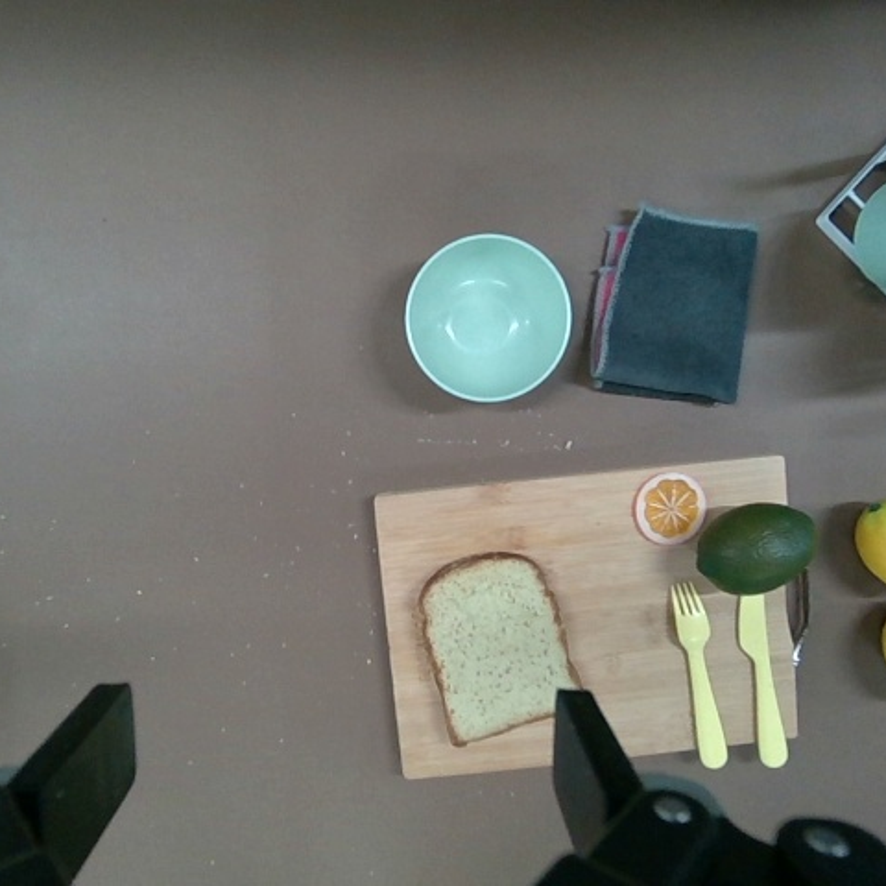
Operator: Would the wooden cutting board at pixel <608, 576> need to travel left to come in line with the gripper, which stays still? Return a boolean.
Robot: true
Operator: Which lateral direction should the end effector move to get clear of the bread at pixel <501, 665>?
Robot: left
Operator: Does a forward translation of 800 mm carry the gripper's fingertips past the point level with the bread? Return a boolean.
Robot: true
